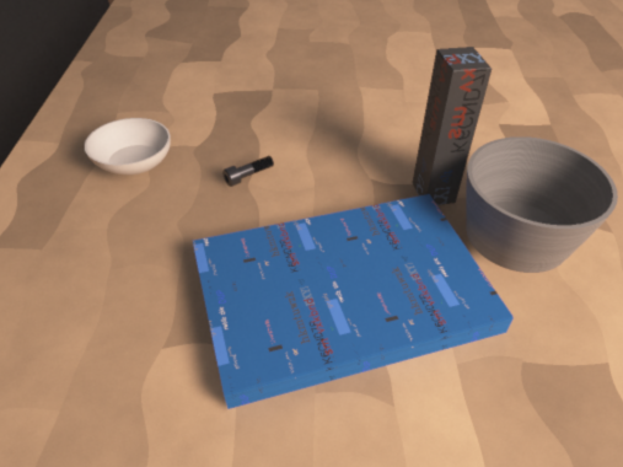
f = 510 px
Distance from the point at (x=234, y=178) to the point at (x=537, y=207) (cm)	30
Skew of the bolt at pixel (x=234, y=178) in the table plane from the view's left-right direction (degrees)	35
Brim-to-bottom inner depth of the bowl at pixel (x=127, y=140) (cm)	2
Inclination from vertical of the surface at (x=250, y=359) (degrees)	90
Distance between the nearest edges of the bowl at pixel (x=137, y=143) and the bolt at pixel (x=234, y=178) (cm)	6
